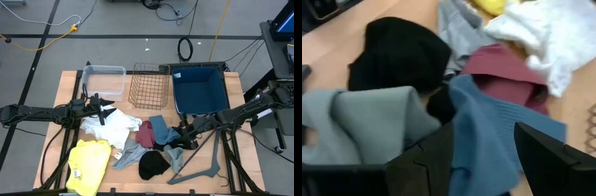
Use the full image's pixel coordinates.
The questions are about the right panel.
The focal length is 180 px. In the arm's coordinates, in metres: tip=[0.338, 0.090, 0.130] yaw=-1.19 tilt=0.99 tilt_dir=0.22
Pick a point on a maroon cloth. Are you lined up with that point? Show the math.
Maroon cloth: pixel (501, 68)
Spot straight below the gripper: (460, 157)
Offset right in the image ≈ 0.054 m
Offset up in the image ≈ 0.126 m
Image right, in the arm's axes = (cos(yaw), sin(yaw)) = (cos(-1.19), sin(-1.19)) = (0.372, -0.928)
Image up, in the arm's axes = (-sin(yaw), cos(yaw)) = (0.928, 0.372)
Move = offset right · image right + offset up · image up = 0.054 · (0.372, -0.928) + 0.126 · (0.928, 0.372) = (0.137, -0.003) m
Target = tip + move = (0.338, 0.090) + (0.137, -0.003) = (0.475, 0.087) m
Distance to move = √(0.137² + (-0.003)²) = 0.137 m
Lined up (within 0.02 m)? 0.137 ≥ 0.02, so no
